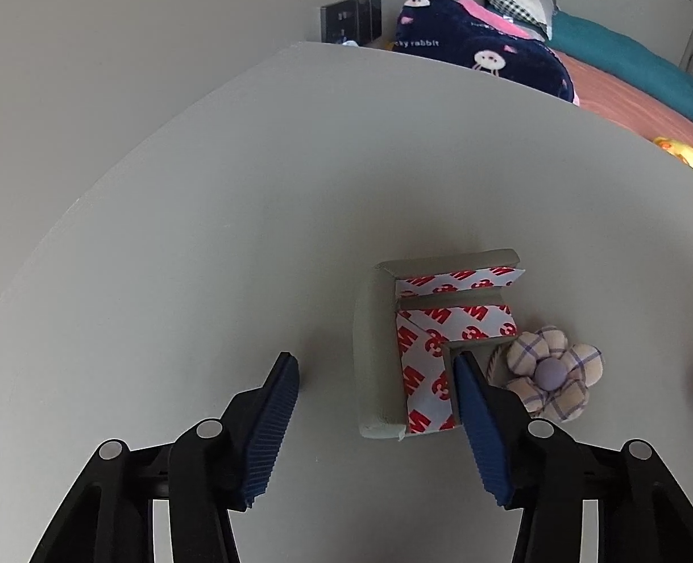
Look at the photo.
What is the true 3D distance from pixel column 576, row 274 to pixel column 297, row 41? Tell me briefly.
I'd say 38.8 cm.

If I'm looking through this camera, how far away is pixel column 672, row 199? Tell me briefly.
Pixel column 672, row 199 sits about 18.6 cm away.

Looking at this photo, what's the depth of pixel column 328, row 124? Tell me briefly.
The camera is 22.5 cm from pixel column 328, row 124.

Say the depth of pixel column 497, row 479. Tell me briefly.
Depth: 6.2 cm.

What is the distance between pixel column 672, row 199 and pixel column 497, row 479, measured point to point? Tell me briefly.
roughly 28.4 cm

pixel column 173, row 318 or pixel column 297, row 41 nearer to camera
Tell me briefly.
Pixel column 173, row 318, it seems.

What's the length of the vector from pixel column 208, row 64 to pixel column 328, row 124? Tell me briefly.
Around 14.7 cm, point to point.

